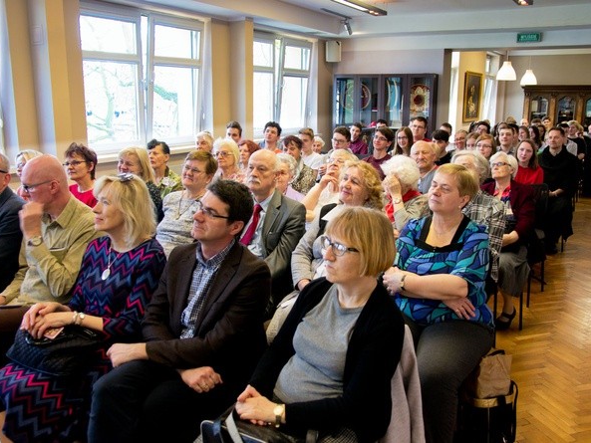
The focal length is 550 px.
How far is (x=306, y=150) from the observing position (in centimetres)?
737

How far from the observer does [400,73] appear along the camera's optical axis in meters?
10.8

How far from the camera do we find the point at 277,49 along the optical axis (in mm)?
10007

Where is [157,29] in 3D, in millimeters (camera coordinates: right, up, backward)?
(-1939, 2713, -7723)

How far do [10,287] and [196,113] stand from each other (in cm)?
598

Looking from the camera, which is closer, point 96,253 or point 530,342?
point 96,253

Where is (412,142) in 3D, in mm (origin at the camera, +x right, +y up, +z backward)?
(1380, 931, -6428)

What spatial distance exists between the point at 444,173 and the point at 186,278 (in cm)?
132

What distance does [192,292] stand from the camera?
235 cm

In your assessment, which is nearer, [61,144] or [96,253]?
[96,253]

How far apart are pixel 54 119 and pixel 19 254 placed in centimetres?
318

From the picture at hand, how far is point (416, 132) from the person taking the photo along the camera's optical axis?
274 inches

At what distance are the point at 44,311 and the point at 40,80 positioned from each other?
4265 mm

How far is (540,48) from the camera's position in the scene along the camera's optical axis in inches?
404

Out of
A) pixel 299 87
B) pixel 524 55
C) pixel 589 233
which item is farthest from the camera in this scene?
pixel 524 55

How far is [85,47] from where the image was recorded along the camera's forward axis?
6611mm

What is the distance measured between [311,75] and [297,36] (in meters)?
1.03

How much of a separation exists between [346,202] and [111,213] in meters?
1.32

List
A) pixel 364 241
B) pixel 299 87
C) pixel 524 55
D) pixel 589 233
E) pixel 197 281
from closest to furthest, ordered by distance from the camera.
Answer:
pixel 364 241
pixel 197 281
pixel 589 233
pixel 299 87
pixel 524 55

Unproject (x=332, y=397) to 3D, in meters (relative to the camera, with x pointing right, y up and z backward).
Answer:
(0.13, -0.60, -1.85)

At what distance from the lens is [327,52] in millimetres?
11116

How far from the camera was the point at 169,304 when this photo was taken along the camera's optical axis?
237 centimetres

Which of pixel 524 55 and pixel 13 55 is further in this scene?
pixel 524 55
